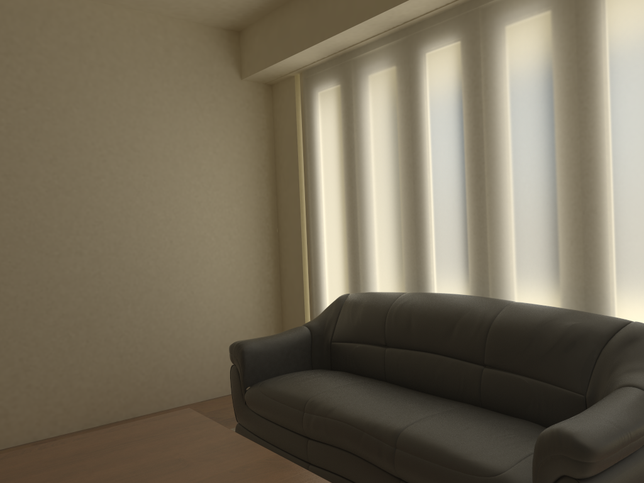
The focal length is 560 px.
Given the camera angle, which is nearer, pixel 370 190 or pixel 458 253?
pixel 458 253

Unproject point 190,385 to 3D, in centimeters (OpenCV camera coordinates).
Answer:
(-103, 113, 437)

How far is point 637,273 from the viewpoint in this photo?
254 centimetres

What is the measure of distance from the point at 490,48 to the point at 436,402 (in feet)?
6.33

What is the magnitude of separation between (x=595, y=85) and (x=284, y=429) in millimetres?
2353

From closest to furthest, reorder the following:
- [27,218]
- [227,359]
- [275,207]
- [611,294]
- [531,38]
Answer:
[611,294] → [531,38] → [27,218] → [227,359] → [275,207]

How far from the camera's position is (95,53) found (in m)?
3.95

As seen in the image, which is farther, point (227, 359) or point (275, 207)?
point (275, 207)

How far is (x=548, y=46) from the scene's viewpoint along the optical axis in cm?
283

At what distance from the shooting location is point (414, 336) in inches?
121

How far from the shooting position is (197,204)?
4.42 meters

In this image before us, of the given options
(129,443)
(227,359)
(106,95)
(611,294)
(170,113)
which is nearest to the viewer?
(129,443)

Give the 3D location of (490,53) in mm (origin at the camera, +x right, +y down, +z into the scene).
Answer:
(936, -1044, 3090)

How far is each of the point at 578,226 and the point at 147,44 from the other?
3.26 metres

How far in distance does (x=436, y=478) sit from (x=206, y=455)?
89cm

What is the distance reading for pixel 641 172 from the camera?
2503 mm

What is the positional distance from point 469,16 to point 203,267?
2.65 meters

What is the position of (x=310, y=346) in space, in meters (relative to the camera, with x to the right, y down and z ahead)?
(-0.08, 0.69, 3.67)

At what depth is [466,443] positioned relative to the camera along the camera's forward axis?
7.18 feet

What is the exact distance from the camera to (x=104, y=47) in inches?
157

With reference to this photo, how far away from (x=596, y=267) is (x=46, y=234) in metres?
3.35

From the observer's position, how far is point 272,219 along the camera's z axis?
191 inches
